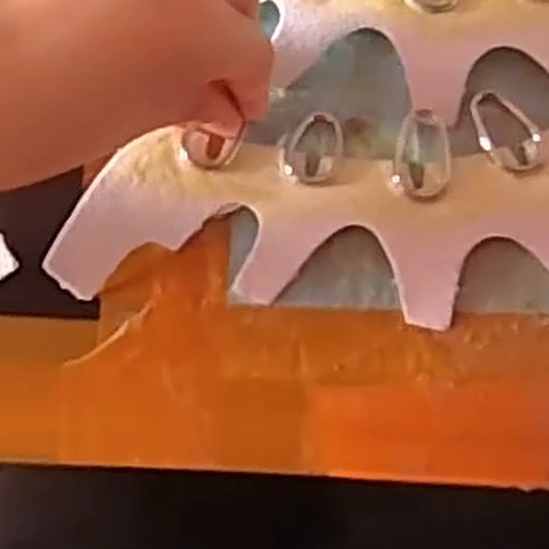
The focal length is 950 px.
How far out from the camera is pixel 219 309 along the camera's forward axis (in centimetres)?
32.3

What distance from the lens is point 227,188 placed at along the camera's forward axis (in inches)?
12.66

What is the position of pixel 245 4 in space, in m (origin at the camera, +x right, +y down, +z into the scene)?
(-0.009, -0.082, 0.281)

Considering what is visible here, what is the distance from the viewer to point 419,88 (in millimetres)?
329

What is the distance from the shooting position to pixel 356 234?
12.75 inches

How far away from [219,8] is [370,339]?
125mm

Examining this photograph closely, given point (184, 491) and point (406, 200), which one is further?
point (184, 491)

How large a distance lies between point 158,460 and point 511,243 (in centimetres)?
13.7

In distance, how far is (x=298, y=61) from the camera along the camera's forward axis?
331 millimetres

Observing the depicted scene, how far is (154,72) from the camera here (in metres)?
0.250

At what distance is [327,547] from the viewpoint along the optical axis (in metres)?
0.499

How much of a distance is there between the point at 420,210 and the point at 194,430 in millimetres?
104

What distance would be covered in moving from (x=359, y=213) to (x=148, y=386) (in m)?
0.090

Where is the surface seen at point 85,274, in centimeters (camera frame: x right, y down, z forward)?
(-6.3, 0.0, 31.7)

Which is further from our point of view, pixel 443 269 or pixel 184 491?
pixel 184 491

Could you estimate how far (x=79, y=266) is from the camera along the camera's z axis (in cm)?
31.6

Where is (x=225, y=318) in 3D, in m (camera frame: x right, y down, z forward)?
(-0.017, 0.014, 0.322)

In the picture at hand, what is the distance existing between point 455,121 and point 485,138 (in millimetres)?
12

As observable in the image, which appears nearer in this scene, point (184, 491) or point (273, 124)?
point (273, 124)

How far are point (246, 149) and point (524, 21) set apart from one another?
0.111 m

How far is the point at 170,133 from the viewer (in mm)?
324
